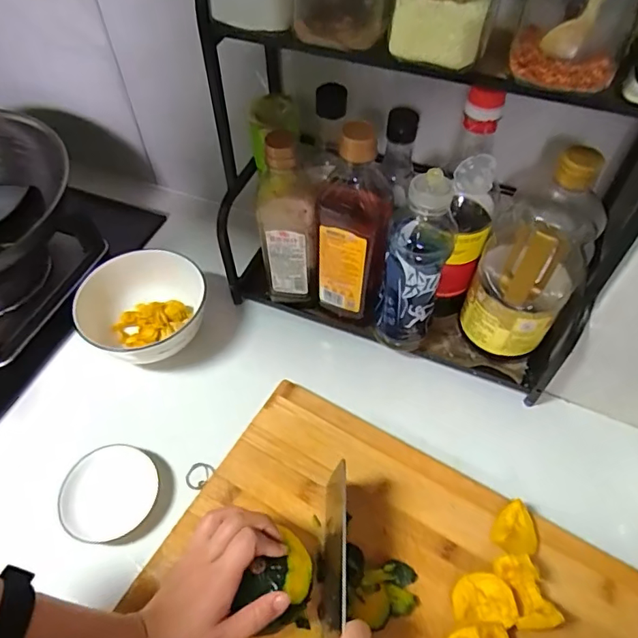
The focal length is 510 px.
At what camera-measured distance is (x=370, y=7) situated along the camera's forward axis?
366 millimetres

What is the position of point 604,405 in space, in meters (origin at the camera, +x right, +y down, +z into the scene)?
(0.319, 0.097, 0.563)

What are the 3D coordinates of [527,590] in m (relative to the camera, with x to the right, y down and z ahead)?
(0.184, 0.241, 0.447)

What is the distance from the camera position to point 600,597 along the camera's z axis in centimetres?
45.9

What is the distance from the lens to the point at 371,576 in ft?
1.50

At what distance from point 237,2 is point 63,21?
42.6 cm

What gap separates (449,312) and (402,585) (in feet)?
1.07

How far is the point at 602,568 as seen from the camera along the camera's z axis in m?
0.47

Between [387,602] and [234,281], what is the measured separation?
1.308 feet

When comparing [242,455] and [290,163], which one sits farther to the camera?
[242,455]

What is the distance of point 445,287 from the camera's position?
0.60 m

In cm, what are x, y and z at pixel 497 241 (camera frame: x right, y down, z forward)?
(19.2, -8.3, 54.2)

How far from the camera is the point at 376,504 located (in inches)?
20.22

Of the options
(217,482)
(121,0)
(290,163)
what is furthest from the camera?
(121,0)

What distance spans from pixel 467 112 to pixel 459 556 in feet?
1.35

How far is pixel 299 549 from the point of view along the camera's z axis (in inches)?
17.52

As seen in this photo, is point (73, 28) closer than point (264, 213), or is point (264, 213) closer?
point (264, 213)

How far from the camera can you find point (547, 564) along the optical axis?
0.47 meters

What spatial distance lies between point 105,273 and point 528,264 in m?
0.48

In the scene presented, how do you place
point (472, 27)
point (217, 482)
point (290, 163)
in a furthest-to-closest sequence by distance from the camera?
1. point (217, 482)
2. point (290, 163)
3. point (472, 27)

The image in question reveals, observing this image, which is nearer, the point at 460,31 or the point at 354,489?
the point at 460,31

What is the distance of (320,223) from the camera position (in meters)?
0.53

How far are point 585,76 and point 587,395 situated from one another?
0.35 metres
